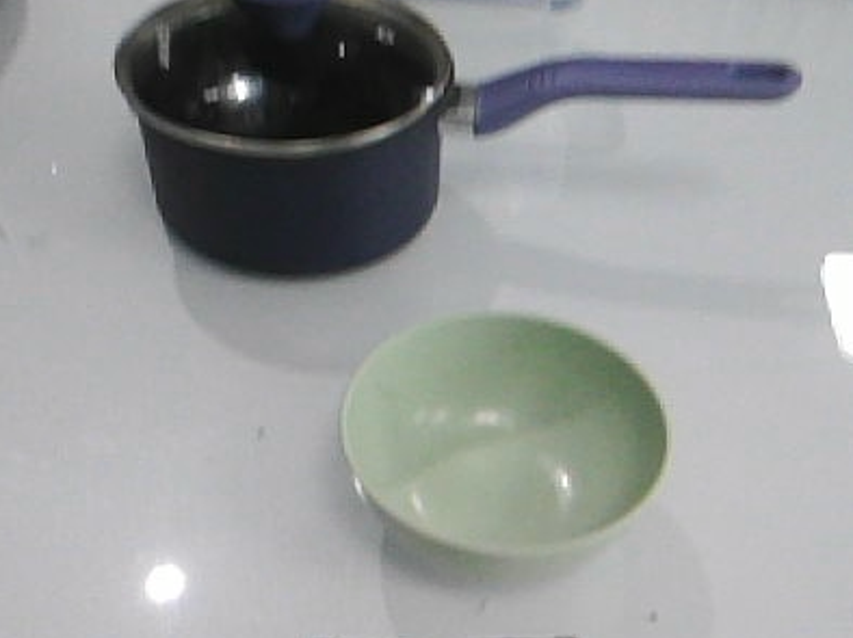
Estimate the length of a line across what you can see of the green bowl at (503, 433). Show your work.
Actual size ≈ 13.4 cm
Edge pixels: (343, 435), (665, 435)
Size in the image = 665 − 343 = 322 px
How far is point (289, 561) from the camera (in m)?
0.456
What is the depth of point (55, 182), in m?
0.622
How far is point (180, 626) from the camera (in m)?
0.433
